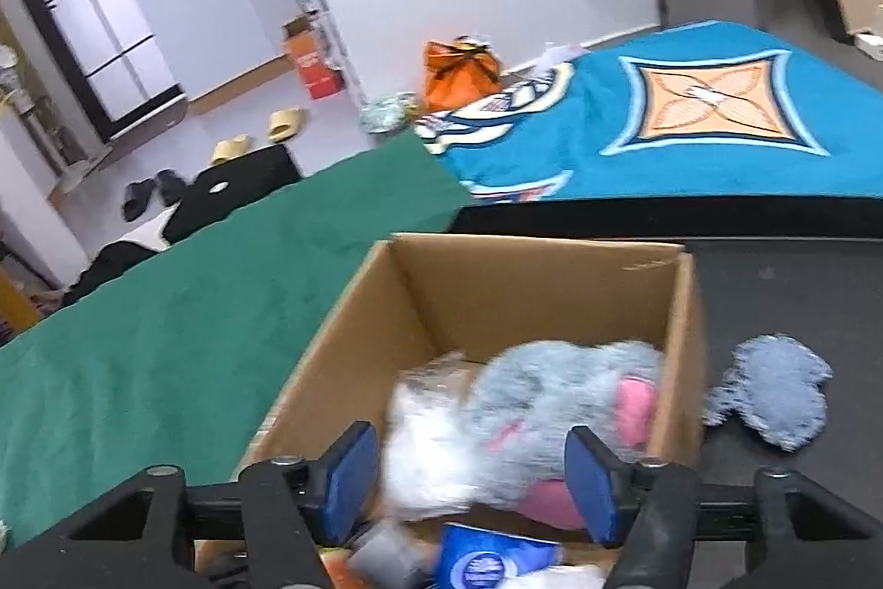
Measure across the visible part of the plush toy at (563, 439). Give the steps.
Physical size ≈ 7.1 cm
Endpoints: (563, 342), (563, 527)
Size in pixels = 527 - 342 = 185 px
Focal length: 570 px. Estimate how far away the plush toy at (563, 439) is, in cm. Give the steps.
Distance from the camera = focal length × physical size / size in pixels = 570 × 7.1 / 185 = 21.9 cm
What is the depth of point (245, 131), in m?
1.902
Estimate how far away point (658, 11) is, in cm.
142.7
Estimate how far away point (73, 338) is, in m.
0.494
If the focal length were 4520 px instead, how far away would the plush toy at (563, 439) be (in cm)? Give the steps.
Distance from the camera = focal length × physical size / size in pixels = 4520 × 7.1 / 185 = 173.5 cm
